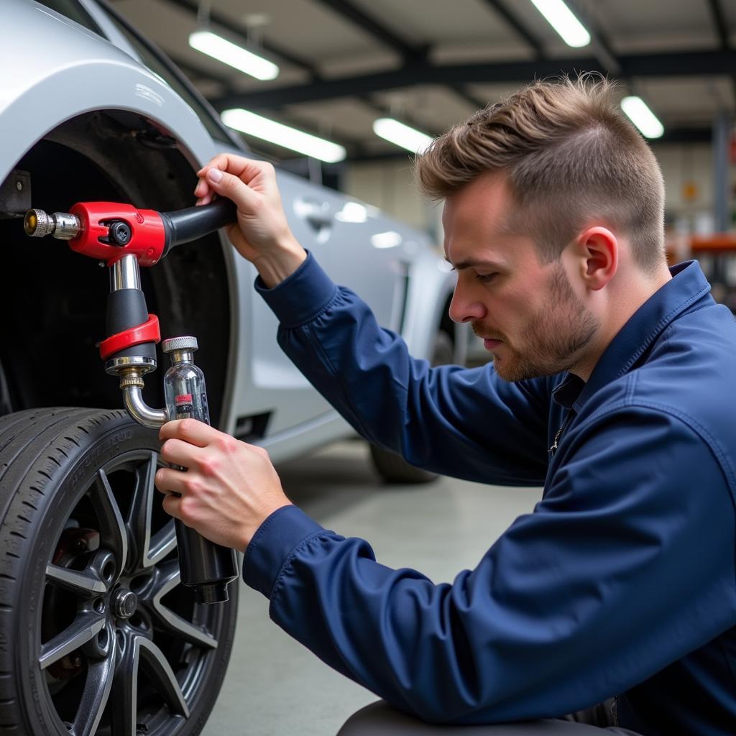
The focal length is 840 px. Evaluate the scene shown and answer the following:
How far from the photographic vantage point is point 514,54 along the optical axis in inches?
456

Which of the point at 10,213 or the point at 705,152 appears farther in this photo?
the point at 705,152

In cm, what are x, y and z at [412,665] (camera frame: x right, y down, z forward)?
(4, 30, 84)

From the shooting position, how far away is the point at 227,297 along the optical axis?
145 cm

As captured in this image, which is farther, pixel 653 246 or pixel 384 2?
pixel 384 2

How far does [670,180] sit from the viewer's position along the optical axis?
16.9 metres

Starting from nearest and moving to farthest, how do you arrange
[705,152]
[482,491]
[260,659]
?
1. [260,659]
2. [482,491]
3. [705,152]

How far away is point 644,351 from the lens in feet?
3.30

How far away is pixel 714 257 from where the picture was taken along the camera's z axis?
998 centimetres

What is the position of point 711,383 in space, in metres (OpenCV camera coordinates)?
(0.34, 0.02, 0.85)

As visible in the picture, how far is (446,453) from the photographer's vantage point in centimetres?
149

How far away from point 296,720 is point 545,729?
0.78 meters

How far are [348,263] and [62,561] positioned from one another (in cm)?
132

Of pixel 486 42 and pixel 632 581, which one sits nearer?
pixel 632 581

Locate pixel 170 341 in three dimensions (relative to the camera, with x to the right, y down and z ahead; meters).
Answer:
(-0.23, -0.03, 1.00)

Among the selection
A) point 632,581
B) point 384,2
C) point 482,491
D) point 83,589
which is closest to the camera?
point 632,581

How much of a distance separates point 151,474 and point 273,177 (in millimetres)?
521

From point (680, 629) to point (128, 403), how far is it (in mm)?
662

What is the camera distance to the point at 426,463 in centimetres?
150

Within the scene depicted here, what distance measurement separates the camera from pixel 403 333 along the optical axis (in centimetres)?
285

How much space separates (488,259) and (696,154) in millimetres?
17234

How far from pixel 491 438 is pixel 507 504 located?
1875 mm

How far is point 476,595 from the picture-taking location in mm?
833
